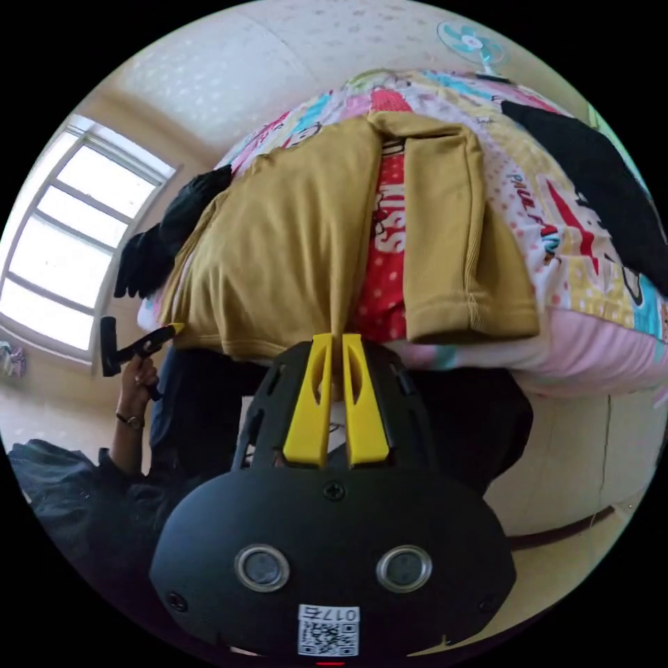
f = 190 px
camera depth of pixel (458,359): 12.9 cm.
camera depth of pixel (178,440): 26.2 cm.
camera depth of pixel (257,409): 7.3 cm.
